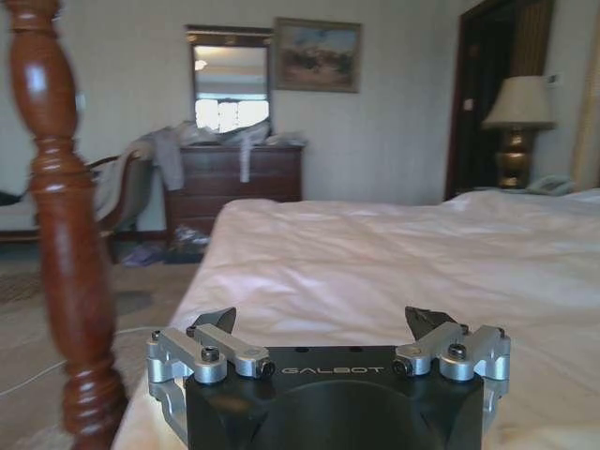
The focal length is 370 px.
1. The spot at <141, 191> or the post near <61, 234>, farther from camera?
the spot at <141, 191>
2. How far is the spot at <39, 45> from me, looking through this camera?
0.48 m
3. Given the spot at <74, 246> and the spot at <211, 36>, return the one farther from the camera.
the spot at <211, 36>
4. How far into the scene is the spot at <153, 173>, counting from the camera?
3.26 m
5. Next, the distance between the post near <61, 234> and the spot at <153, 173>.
2.94 m
